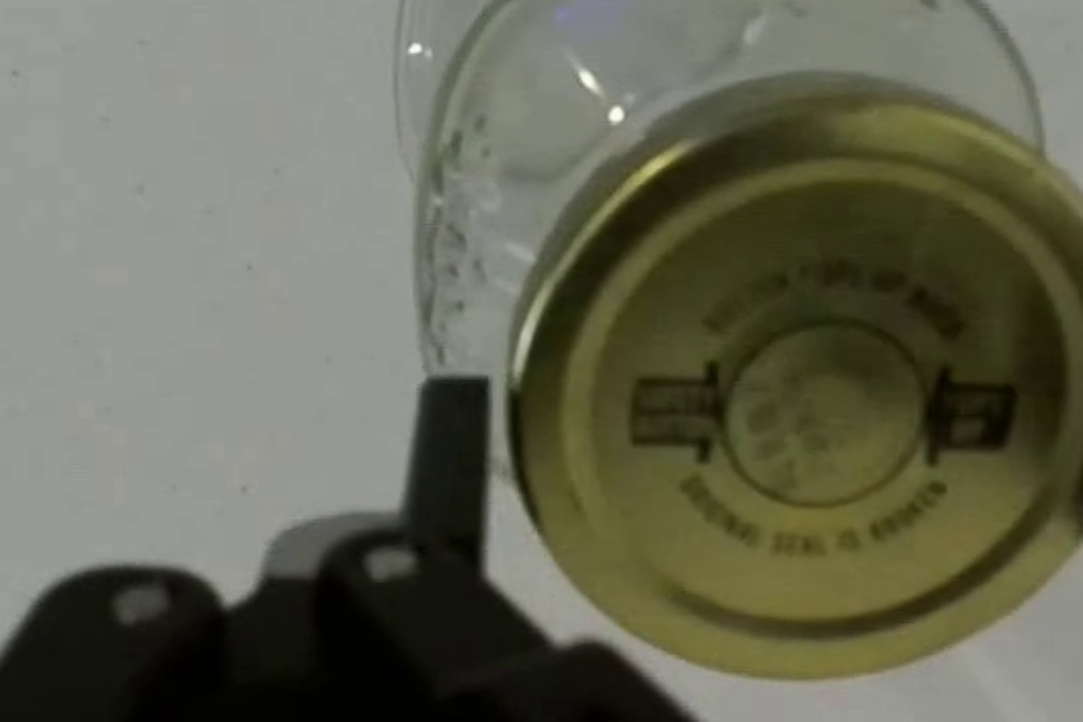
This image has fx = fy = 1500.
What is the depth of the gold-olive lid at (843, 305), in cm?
16.4
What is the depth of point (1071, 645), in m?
0.395
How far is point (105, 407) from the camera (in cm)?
33.7
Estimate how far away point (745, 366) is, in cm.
15.6
